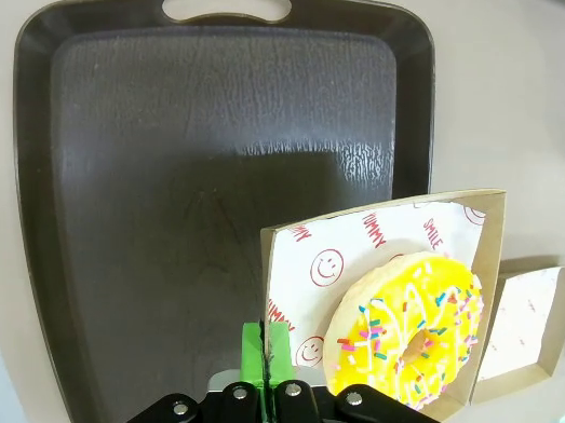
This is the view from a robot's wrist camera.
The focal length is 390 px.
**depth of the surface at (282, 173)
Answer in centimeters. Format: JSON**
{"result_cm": 27.8}

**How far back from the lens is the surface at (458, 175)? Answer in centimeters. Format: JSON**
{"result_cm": 31.0}

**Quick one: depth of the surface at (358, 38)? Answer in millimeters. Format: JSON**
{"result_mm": 266}

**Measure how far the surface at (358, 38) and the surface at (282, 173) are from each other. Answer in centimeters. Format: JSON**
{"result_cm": 11.5}

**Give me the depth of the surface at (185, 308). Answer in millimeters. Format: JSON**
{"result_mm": 285}

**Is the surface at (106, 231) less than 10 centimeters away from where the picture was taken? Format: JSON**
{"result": false}

